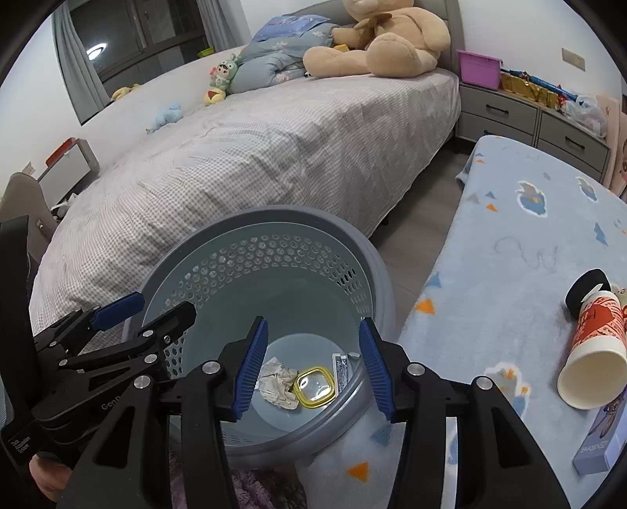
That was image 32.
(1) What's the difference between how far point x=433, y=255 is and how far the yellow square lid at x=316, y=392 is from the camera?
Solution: 14.4 in
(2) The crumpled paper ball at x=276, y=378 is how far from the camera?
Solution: 14.2 in
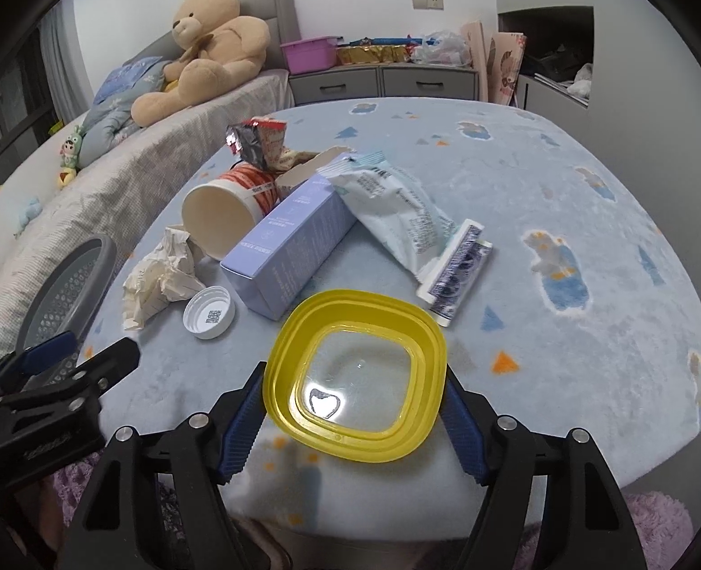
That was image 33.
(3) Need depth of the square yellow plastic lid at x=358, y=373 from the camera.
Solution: 5.7 in
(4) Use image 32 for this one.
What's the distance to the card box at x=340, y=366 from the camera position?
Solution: 14.5 in
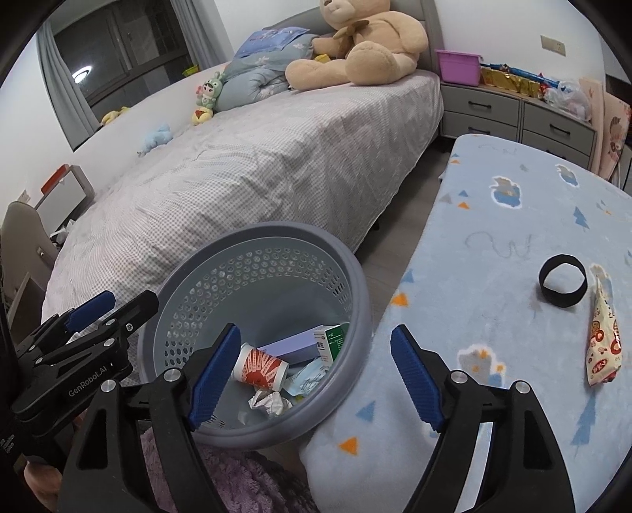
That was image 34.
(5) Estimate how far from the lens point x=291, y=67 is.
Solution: 32.4 in
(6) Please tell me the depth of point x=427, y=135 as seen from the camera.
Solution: 35.1 in
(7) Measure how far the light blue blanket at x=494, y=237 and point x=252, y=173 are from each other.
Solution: 15.1 in
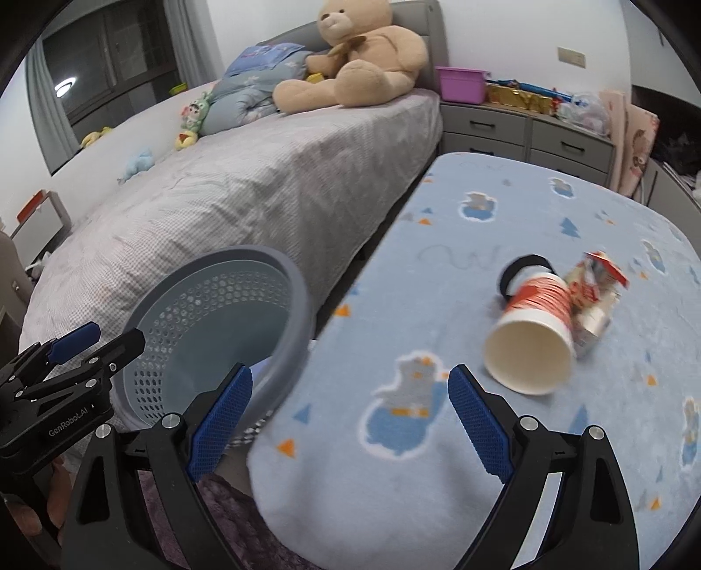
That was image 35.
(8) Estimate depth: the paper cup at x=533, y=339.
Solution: 5.5 in
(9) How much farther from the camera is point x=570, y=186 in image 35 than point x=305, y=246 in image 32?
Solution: 3.3 in
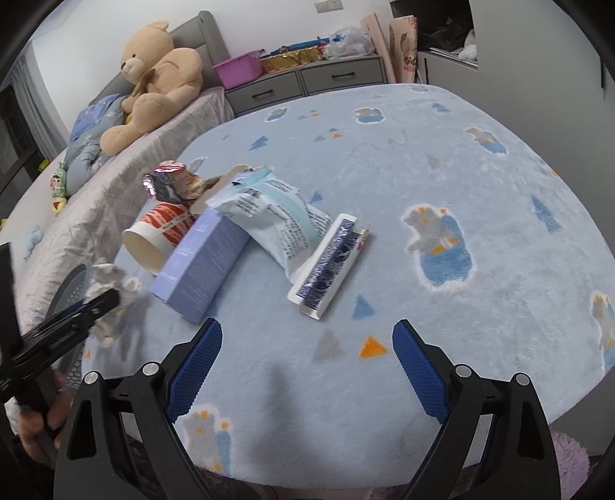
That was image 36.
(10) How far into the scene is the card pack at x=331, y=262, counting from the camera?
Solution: 6.7 in
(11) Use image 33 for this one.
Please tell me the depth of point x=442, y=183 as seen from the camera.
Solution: 10.1 in
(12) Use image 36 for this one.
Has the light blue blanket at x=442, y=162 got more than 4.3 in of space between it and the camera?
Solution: yep
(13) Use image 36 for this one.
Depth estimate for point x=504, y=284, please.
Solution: 5.1 in
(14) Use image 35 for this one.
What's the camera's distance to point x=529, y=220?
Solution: 12.2 in
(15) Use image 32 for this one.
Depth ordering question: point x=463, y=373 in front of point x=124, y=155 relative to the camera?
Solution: yep
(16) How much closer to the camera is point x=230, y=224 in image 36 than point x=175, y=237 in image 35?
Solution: 6.6 in
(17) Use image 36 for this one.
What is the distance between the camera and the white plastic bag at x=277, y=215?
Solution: 6.9 in
